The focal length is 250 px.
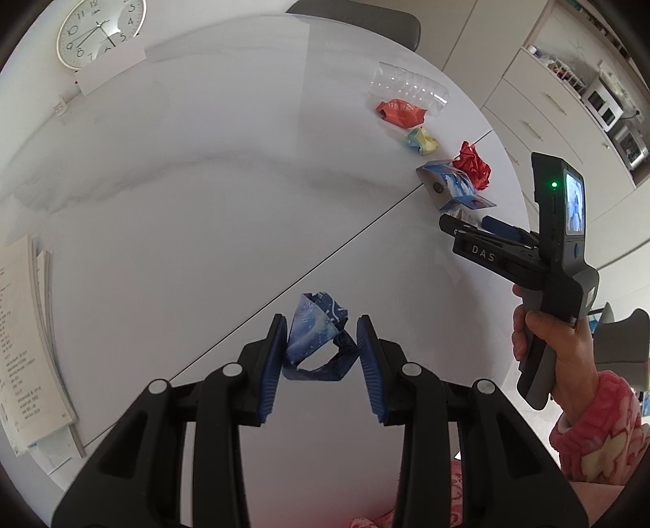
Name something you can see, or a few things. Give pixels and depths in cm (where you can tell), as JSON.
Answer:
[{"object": "white table", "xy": [182, 227], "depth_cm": 21.6}, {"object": "carton", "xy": [453, 187], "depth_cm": 23.8}, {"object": "crumpled dark blue wrapper", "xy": [318, 343]}]

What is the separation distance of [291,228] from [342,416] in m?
0.173

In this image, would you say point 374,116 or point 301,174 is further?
point 374,116

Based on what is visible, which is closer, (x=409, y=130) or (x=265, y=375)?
(x=265, y=375)

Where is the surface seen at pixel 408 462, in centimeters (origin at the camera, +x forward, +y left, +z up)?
(4.3, -2.1, -4.7)

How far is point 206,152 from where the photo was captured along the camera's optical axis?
25.1cm

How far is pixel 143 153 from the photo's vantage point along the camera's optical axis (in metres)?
0.242

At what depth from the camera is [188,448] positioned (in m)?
0.147

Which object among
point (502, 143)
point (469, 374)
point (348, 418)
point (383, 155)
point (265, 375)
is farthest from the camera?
point (502, 143)

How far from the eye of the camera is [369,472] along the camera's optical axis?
0.528ft

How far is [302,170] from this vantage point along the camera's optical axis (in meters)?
0.256

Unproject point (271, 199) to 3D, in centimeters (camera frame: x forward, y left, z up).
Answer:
(23.8, 4.9, 6.4)

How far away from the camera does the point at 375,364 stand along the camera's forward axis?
0.272 feet

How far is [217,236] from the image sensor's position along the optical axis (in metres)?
0.218

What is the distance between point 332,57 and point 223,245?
0.442m

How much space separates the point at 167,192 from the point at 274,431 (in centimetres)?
25.6

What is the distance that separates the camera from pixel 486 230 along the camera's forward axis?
25.4 centimetres

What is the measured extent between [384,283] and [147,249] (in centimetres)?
23.1
